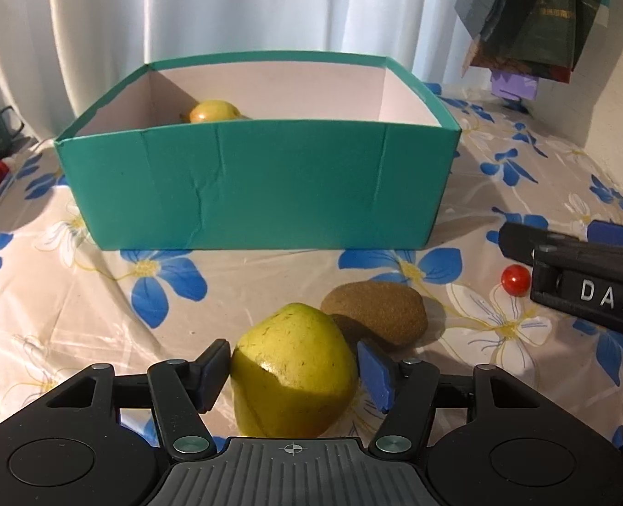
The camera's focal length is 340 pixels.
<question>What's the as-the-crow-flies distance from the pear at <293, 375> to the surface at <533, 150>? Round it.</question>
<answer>54 centimetres.</answer>
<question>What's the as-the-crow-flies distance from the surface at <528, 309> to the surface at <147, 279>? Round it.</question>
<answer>30 centimetres.</answer>
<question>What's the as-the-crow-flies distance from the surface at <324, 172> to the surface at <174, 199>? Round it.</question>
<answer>11 centimetres.</answer>
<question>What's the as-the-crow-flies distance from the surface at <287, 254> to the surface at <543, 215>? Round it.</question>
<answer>30 centimetres.</answer>
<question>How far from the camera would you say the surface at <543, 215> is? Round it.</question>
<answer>33 centimetres.</answer>
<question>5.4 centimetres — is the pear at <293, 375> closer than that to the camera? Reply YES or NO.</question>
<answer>NO.</answer>
